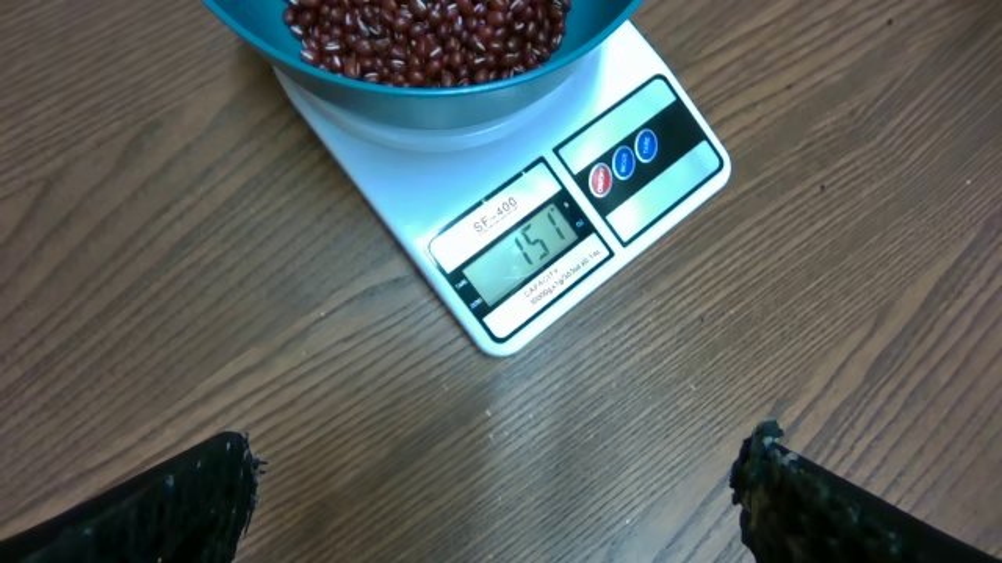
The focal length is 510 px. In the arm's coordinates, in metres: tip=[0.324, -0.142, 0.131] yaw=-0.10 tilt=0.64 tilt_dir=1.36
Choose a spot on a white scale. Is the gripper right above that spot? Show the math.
White scale: pixel (523, 202)
Where the gripper would land: (475, 410)
Error right in the picture: about 0.019 m
Error up in the picture: about 0.091 m
Picture right, in the arm's axes = (cos(yaw), sin(yaw)) = (cos(-0.10), sin(-0.10)) = (0.995, -0.100)
Picture up, in the arm's axes = (-sin(yaw), cos(yaw)) = (0.100, 0.995)
Move = error right * picture right + error up * picture up = 0.019 * (0.995, -0.100) + 0.091 * (0.100, 0.995) = (0.028, 0.089) m
New position = tip + move = (0.324, -0.142) + (0.028, 0.089) = (0.352, -0.053) m
Length of the move = sqrt(0.028^2 + 0.089^2) = 0.093 m
Lined up (within 0.02 m)? 0.093 >= 0.02, so no
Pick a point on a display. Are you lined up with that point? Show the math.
Display: pixel (540, 240)
Where the gripper would land: (475, 410)
Error right in the picture: about 0.028 m
Error up in the picture: about 0.075 m
Picture right, in the arm's axes = (cos(yaw), sin(yaw)) = (cos(-0.10), sin(-0.10)) = (0.995, -0.100)
Picture up, in the arm's axes = (-sin(yaw), cos(yaw)) = (0.100, 0.995)
Move = error right * picture right + error up * picture up = 0.028 * (0.995, -0.100) + 0.075 * (0.100, 0.995) = (0.035, 0.072) m
New position = tip + move = (0.324, -0.142) + (0.035, 0.072) = (0.359, -0.070) m
Length of the move = sqrt(0.035^2 + 0.072^2) = 0.080 m
Lined up (within 0.02 m)? 0.080 >= 0.02, so no
